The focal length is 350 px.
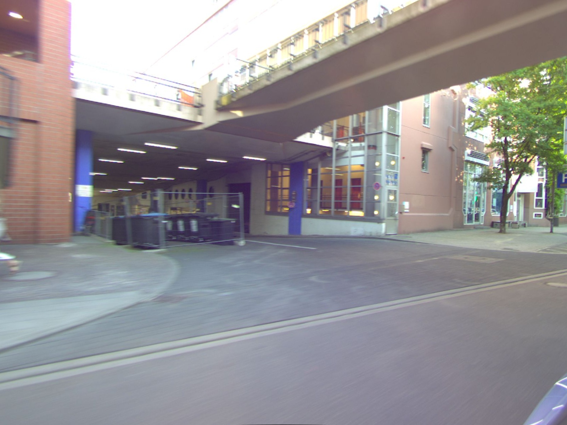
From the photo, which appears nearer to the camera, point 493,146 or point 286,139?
point 286,139

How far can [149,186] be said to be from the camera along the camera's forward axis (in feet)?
135

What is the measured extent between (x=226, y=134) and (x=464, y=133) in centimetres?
1620

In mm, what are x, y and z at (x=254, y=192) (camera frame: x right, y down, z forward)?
(-2193, -1469, 26364)

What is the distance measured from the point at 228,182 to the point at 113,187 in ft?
55.4

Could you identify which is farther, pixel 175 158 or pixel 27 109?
pixel 175 158

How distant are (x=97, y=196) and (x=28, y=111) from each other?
44687 mm

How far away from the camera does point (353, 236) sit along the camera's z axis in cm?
1838

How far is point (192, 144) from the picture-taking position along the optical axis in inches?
686

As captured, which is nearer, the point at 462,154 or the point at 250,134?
the point at 250,134

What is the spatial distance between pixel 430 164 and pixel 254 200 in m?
12.4

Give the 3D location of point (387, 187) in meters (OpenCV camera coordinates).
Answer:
(5.28, -1.23, 17.85)

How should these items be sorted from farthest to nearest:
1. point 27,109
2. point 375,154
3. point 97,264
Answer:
1. point 375,154
2. point 27,109
3. point 97,264

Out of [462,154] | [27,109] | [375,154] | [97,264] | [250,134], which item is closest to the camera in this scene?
[97,264]

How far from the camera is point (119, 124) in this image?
14262 mm

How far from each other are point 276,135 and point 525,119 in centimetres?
1210

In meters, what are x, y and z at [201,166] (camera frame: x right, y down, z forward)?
(-6.53, -3.52, 27.82)

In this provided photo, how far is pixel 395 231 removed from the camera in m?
18.4

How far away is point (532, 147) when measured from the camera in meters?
20.5

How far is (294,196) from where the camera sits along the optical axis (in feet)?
74.2

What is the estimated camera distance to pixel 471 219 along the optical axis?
24.7 metres

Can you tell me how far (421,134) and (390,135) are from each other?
1960 mm

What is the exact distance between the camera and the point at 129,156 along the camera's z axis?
75.1ft
